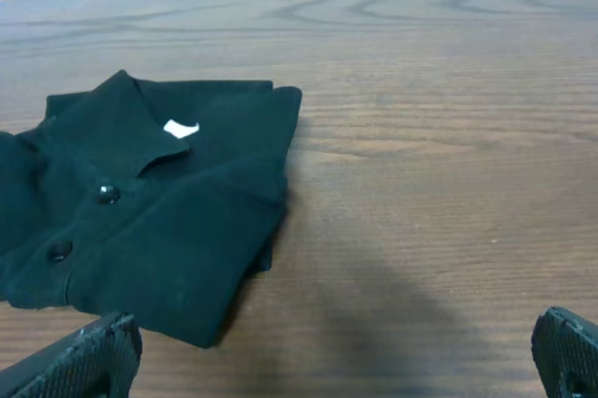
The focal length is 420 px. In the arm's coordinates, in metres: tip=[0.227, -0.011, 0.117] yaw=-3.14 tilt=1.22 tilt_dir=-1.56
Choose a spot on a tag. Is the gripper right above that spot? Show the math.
Tag: at (174, 128)
Going straight down, the gripper lands: below the picture
Gap right in the picture ≈ -0.124 m
Gap up in the picture ≈ 0.201 m
Picture right, in the arm's axes = (cos(yaw), sin(yaw)) = (cos(-3.14), sin(-3.14)) = (-1.000, -0.002)
Picture up, in the arm's axes = (-sin(yaw), cos(yaw)) = (0.002, -1.000)
Move = gap right × picture right + gap up × picture up = -0.124 × (-1.000, -0.002) + 0.201 × (0.002, -1.000) = (0.124, -0.201) m
New position = tip + move = (0.227, -0.011) + (0.124, -0.201) = (0.351, -0.212) m
Length of the move = √(0.124² + (-0.201)²) = 0.236 m
Lined up (within 0.02 m)? 0.236 ≥ 0.02, so no
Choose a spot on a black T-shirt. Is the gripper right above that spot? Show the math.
Black T-shirt: at (103, 215)
Going straight down, the gripper lands: below the picture
Gap right in the picture ≈ -0.129 m
Gap up in the picture ≈ 0.101 m
Picture right, in the arm's axes = (cos(yaw), sin(yaw)) = (cos(-3.14), sin(-3.14)) = (-1.000, -0.002)
Picture up, in the arm's axes = (-sin(yaw), cos(yaw)) = (0.002, -1.000)
Move = gap right × picture right + gap up × picture up = -0.129 × (-1.000, -0.002) + 0.101 × (0.002, -1.000) = (0.129, -0.101) m
New position = tip + move = (0.227, -0.011) + (0.129, -0.101) = (0.356, -0.112) m
Length of the move = √(0.129² + (-0.101)²) = 0.164 m
Lined up (within 0.02 m)? 0.164 ≥ 0.02, so no
